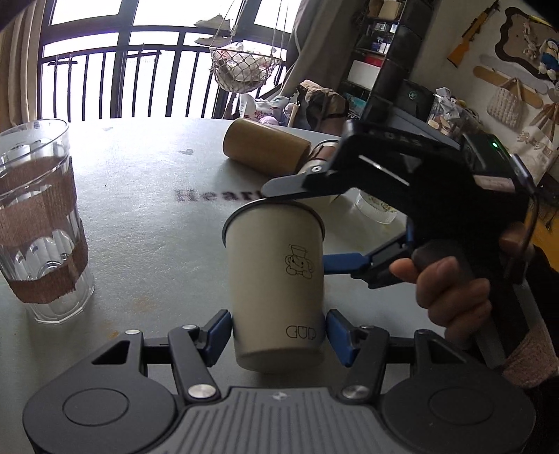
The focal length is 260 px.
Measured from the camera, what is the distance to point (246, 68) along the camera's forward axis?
1.033 metres

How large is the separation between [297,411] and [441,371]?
1.76 inches

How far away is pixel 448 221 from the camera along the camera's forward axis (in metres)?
0.133

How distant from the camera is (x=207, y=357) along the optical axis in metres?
0.098

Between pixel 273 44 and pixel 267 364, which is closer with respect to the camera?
pixel 267 364

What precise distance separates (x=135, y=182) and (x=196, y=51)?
1722 millimetres

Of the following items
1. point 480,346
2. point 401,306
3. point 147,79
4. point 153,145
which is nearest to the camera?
point 480,346

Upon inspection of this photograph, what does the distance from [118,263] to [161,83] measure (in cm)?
186.0

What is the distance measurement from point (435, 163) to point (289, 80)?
1.943m

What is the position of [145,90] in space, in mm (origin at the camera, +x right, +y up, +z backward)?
(-957, 1170, -1402)

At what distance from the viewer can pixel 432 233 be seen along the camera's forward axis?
14.2 centimetres

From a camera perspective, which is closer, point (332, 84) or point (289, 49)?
point (289, 49)

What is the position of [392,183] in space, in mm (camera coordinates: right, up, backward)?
(64, 40, -135)

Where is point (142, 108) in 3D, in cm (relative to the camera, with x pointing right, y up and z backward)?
(-100.2, 106.8, -149.9)

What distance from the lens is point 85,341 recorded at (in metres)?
0.139

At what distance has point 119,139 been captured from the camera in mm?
366

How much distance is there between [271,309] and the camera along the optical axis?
0.127 metres

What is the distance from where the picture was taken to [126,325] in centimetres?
16.2

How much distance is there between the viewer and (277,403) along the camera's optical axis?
0.185ft

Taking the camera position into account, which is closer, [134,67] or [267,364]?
[267,364]

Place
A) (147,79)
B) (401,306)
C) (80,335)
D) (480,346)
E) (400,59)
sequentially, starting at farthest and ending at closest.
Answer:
(147,79), (400,59), (401,306), (80,335), (480,346)

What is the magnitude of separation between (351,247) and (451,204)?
0.184m

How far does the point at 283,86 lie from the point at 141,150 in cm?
173.1
